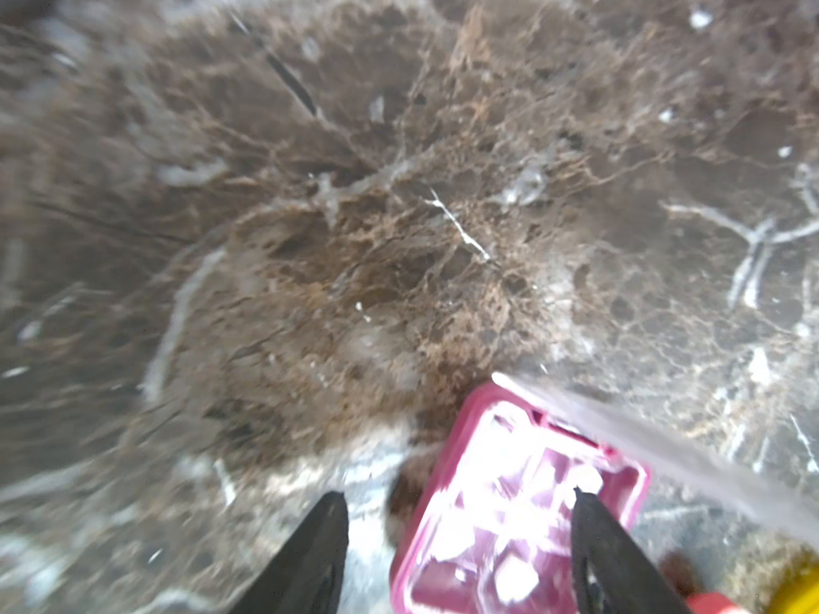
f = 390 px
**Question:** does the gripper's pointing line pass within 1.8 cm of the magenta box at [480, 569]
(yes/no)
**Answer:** no

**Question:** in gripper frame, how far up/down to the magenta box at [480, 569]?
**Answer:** 4.2 cm down

